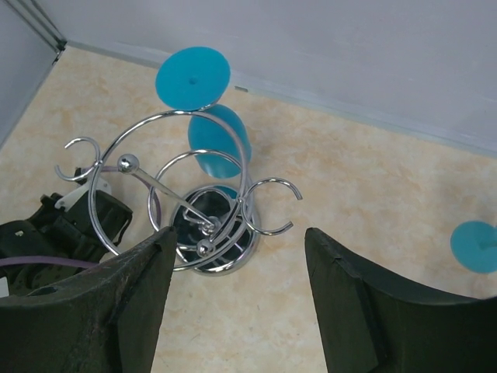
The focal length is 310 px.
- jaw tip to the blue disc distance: 44.2cm
